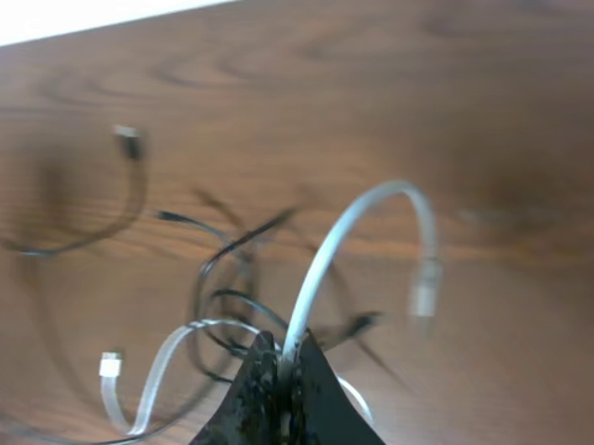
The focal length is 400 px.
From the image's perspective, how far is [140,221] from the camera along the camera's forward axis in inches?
17.68

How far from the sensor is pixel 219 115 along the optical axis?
0.469m

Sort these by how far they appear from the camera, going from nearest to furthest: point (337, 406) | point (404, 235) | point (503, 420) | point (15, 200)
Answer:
point (337, 406) → point (503, 420) → point (404, 235) → point (15, 200)

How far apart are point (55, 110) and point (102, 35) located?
0.428 ft

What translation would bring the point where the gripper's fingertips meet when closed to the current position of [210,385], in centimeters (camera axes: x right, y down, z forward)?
(-7.6, 11.9, 28.0)

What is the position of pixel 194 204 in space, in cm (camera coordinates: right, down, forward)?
(-11.3, -2.0, 44.0)

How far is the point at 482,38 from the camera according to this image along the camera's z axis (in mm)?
422

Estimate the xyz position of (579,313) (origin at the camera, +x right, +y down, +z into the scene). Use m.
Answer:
(0.223, 0.072, 0.328)

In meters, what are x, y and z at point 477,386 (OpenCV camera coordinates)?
(0.143, 0.131, 0.328)

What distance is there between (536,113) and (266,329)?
12.78 inches

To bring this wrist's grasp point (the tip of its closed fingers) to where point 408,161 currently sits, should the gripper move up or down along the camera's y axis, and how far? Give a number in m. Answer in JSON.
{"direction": "up", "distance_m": 0.094}

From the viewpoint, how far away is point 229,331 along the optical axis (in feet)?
1.270

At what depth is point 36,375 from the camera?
419mm

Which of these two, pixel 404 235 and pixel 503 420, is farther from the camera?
pixel 404 235

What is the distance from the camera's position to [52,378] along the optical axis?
41.4cm

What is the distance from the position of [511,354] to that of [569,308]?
5.9cm

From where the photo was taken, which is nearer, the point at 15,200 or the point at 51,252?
the point at 51,252

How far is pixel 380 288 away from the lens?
0.368 meters

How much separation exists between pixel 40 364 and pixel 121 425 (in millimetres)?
125

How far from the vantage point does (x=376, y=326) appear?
359mm

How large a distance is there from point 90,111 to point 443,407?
0.530m

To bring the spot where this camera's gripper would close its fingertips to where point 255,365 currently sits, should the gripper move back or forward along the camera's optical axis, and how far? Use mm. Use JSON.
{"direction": "back", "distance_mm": 17}

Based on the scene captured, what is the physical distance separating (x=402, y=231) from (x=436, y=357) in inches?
4.44

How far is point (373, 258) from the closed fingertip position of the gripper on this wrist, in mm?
293

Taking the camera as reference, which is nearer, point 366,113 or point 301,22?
point 366,113

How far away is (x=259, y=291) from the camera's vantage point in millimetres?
393

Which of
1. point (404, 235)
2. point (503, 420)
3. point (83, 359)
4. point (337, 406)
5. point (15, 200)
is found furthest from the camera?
point (15, 200)
